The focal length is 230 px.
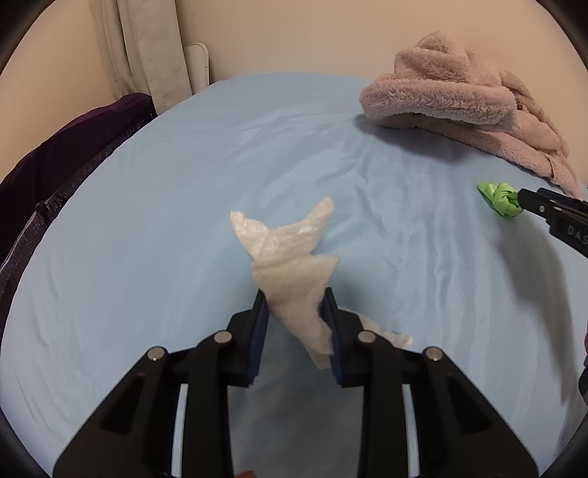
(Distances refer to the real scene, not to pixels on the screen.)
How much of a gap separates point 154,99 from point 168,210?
0.600 metres

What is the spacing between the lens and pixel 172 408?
52 millimetres

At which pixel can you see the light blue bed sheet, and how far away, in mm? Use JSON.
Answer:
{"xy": [147, 257], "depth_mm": 170}

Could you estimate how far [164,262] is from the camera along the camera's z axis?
0.165m

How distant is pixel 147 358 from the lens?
0.193 ft

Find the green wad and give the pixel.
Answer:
(500, 199)

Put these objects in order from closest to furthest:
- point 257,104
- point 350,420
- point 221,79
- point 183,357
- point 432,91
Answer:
point 183,357 → point 350,420 → point 432,91 → point 257,104 → point 221,79

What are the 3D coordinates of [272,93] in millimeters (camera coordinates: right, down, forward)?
(-47, -295, 390)

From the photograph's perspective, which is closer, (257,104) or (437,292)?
(437,292)

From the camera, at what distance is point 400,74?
190mm

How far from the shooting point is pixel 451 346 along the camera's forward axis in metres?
0.110

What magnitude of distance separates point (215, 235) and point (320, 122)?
21.7 centimetres

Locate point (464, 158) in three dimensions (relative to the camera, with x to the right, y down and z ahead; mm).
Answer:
(230, -110, 230)

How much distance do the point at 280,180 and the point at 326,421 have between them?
0.199 m

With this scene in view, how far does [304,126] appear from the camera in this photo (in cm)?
27.9

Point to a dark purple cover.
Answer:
(66, 154)

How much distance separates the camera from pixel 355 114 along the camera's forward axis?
30.0 cm

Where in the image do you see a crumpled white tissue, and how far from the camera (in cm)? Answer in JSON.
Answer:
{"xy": [290, 265], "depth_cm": 10.4}

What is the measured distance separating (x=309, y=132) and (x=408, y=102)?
5.30 inches

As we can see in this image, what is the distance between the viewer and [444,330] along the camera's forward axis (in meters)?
0.117

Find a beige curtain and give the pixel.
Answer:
(143, 48)

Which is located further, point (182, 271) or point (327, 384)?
point (182, 271)
